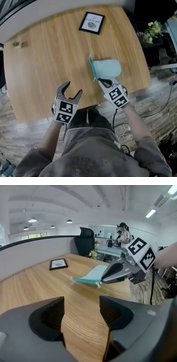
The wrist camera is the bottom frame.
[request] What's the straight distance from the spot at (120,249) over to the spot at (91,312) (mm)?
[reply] Roughly 1931 millimeters.
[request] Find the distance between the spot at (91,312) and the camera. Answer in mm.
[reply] Roughly 212 millimeters.
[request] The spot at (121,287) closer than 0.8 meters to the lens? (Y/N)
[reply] Y.
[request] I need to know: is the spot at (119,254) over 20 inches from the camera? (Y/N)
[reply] Y.
